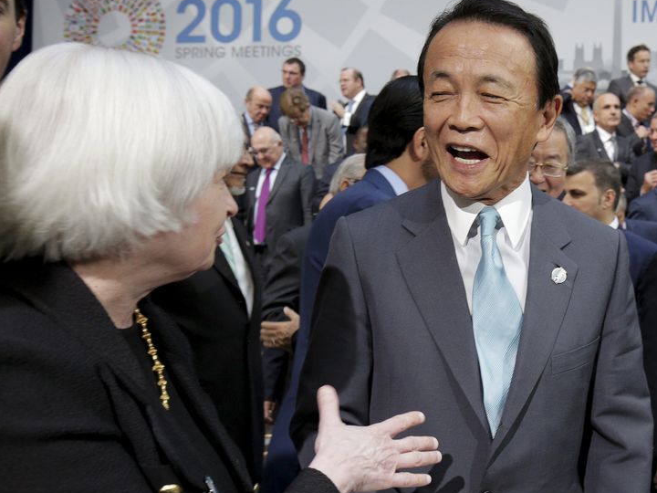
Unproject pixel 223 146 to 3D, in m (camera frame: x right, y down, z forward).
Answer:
(-0.17, -0.16, 1.37)

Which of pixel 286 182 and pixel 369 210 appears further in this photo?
pixel 286 182

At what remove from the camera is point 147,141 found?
1263mm

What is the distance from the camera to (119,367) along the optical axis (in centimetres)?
126

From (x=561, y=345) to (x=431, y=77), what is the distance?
58 centimetres

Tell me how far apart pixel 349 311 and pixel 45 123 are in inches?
27.9

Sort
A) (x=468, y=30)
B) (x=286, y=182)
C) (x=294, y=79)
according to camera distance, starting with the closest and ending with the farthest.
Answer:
(x=468, y=30)
(x=286, y=182)
(x=294, y=79)

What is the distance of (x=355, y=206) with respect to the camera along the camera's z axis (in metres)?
2.46

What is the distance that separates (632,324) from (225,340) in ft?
4.34

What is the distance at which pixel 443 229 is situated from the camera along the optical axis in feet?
5.72

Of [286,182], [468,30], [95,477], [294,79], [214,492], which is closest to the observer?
[95,477]

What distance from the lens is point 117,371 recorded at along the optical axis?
1.25 meters

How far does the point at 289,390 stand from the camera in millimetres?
2333

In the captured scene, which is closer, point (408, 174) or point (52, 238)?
point (52, 238)

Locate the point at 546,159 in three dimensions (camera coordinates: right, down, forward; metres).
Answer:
(0.91, -0.36, 3.60)

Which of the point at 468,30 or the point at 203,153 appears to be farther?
the point at 468,30

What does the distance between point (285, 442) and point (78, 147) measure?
1.32 metres

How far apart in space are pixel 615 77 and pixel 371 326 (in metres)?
10.7

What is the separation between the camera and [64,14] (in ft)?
44.5

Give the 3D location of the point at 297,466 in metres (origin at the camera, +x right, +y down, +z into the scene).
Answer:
(-0.09, 0.60, 2.34)

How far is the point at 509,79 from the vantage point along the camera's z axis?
167 centimetres

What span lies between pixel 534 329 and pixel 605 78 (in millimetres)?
10639

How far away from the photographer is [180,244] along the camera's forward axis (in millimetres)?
1396
